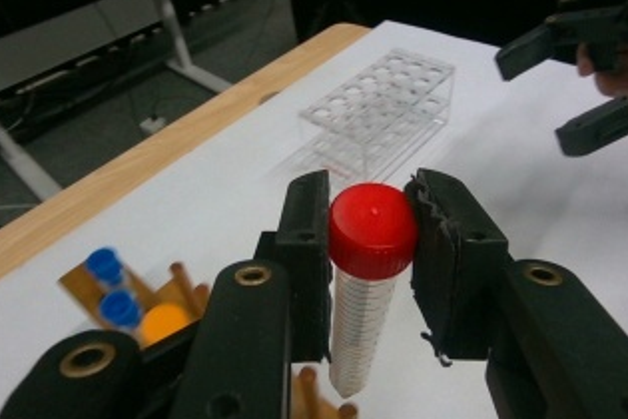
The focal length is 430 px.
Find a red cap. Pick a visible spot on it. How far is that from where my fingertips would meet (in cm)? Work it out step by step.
Where the fingertips would meet: at (367, 222), depth ≈ 11.4 cm
Red cap: at (373, 222), depth ≈ 8.6 cm
Ahead = object depth - fingertip depth = 8.6 - 11.4 = -2.8 cm
Right of the fingertips ≈ -0.1 cm
Down from the fingertips ≈ -0.2 cm
Distance = sqrt(ahead^2 + right^2 + down^2) = sqrt((-2.8)^2 + (-0.1)^2 + (-0.2)^2) = 2.8 cm
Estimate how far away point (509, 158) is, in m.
0.447
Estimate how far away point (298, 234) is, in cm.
7.2
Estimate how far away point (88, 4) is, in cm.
156.6
